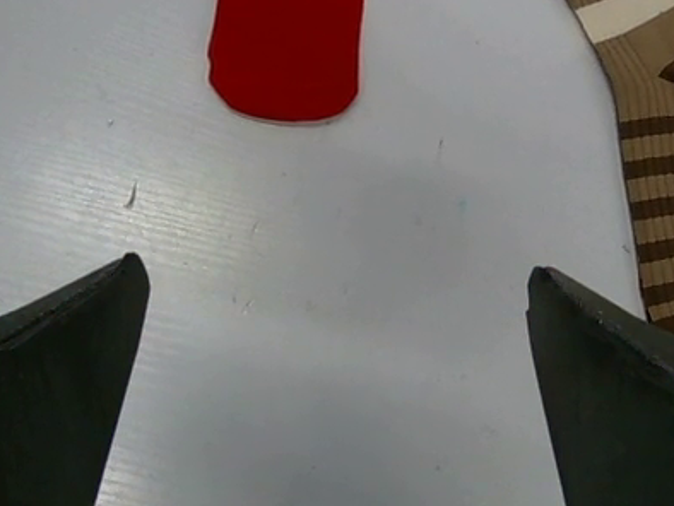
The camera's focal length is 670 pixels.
Is the surface at (567, 185) nearer the camera than the surface at (647, 431), or is it the reverse? Tell me briefly.
The surface at (647, 431) is closer.
Tell me how far into the scene the surface at (510, 4) sits, measured from the camera. Measure in mm. Tell me briefly.
382 millimetres.
At what distance from the camera does the surface at (319, 217) appear? Measure in mm. Tell me briefly.
Close to 354 millimetres.
I'd like the distance from the camera to the surface at (324, 380). Measure in mm. Tell me briefly.
About 349 millimetres from the camera.
